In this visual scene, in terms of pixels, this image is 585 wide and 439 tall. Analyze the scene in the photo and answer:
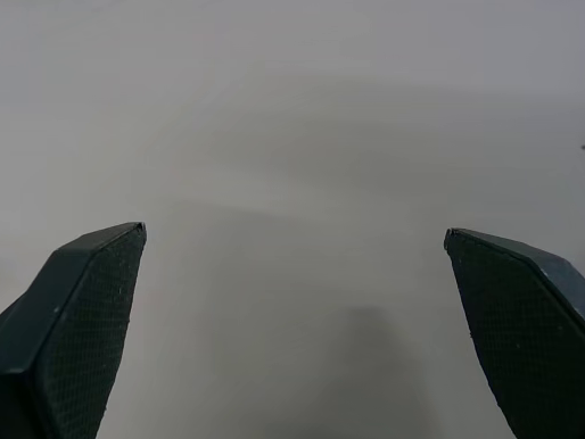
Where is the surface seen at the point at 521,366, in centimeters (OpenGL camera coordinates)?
(3.7, -2.4, -7.4)

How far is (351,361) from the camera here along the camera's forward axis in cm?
10.4

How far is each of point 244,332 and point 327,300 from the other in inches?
0.91

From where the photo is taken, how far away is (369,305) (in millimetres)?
115

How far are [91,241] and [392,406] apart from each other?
66mm

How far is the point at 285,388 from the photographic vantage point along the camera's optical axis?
98 millimetres

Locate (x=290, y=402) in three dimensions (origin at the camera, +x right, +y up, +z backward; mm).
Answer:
(0, -39, -95)

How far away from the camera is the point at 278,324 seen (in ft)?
0.371

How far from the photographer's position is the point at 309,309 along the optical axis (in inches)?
4.58

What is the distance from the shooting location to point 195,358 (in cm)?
10.1

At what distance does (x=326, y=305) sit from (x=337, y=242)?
2.1 cm

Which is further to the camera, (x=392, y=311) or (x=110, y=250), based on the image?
(x=392, y=311)

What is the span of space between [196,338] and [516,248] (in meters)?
0.071

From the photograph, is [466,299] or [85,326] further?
[466,299]

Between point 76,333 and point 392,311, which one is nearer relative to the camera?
point 76,333

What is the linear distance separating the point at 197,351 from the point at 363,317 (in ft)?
0.135

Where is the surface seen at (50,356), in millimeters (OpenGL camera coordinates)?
(-32, -18, -57)

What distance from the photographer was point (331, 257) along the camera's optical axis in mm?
128

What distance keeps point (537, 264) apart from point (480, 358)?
0.021m

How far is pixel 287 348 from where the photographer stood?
10.8 cm

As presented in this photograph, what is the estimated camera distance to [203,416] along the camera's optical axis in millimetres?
86
